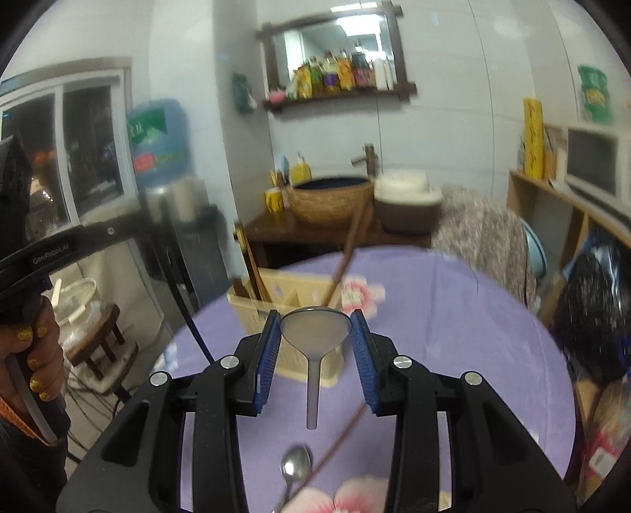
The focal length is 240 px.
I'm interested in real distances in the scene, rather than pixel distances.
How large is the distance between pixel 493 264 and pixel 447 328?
49.4cm

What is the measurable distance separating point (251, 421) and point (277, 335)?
10.67 inches

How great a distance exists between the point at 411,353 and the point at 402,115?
41.49 inches

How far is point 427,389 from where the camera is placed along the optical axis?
0.06m

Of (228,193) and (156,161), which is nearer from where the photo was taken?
(156,161)

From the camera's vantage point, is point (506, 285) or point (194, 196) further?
point (194, 196)

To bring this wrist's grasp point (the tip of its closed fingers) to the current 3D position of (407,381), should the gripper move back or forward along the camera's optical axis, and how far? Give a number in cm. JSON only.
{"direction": "back", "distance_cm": 6.1}

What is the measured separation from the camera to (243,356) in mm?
86

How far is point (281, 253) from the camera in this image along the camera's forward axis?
1.16 meters

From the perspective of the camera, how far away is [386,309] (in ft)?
1.51

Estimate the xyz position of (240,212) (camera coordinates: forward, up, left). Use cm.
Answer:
(104.3, 19.2, 33.8)

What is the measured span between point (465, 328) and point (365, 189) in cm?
61.9

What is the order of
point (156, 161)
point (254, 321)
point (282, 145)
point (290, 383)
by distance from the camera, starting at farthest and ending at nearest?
point (282, 145)
point (156, 161)
point (290, 383)
point (254, 321)

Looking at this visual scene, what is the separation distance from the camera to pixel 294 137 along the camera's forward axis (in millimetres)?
1179

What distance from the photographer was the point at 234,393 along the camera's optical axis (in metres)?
0.07

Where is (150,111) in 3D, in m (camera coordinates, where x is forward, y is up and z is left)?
(0.673, 0.571, 0.661)

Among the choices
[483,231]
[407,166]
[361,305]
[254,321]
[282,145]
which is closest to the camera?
[254,321]

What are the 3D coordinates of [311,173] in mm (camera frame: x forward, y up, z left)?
(1244, 434, 23)

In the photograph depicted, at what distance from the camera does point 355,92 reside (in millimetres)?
902

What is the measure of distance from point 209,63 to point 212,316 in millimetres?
999

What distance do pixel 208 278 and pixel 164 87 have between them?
1.02m

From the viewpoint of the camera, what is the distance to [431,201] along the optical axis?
0.68 meters

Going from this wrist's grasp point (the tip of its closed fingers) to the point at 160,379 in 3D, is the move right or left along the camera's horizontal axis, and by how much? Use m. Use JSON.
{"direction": "left", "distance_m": 0.054}

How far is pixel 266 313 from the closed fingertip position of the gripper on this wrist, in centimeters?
17.1

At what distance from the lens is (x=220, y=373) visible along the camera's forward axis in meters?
0.07

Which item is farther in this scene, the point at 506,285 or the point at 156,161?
the point at 156,161

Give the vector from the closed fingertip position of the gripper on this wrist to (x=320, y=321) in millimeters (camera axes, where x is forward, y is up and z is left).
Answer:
(-11, 4, -1)
